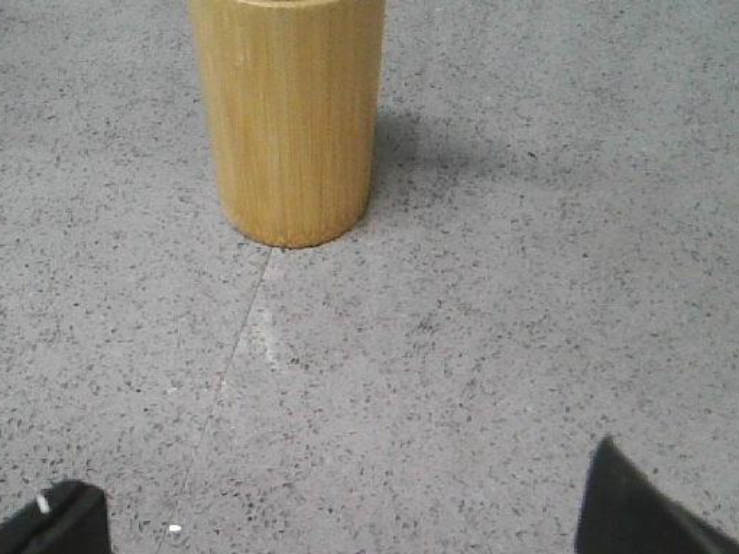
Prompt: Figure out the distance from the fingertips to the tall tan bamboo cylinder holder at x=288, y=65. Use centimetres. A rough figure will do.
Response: 21 centimeters.

